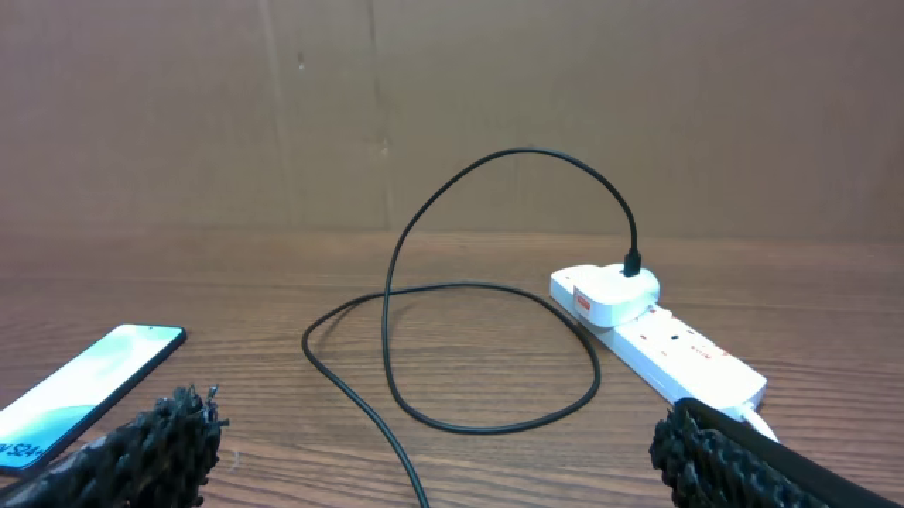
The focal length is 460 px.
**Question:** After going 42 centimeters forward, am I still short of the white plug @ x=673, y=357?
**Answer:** No.

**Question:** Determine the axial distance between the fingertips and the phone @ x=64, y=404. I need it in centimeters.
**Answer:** 19.5 centimeters.

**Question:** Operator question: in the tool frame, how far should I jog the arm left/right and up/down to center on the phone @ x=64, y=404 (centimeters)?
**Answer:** Left 29.7 centimeters, down 18.1 centimeters.

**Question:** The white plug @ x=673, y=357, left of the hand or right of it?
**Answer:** Right.

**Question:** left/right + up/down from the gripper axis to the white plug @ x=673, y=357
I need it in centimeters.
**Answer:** Right 16.9 centimeters, down 14.5 centimeters.

